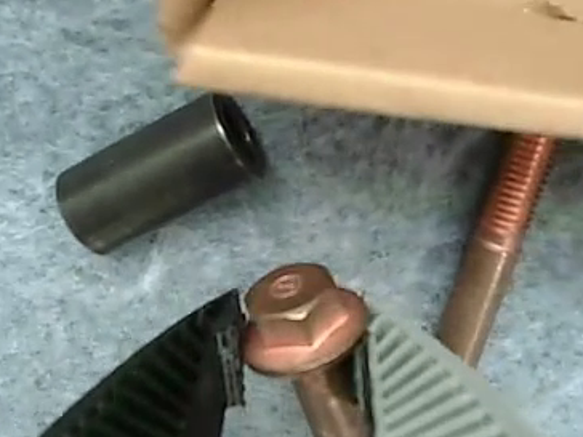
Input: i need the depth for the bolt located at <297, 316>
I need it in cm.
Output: Around 11.1 cm
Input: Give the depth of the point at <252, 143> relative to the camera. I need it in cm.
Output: Around 13.2 cm
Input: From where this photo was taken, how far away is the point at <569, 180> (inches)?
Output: Around 5.4 in
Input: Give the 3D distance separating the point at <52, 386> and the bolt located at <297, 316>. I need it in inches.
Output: Around 3.1 in
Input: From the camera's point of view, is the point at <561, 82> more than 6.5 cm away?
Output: Yes
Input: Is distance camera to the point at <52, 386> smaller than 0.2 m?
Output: Yes
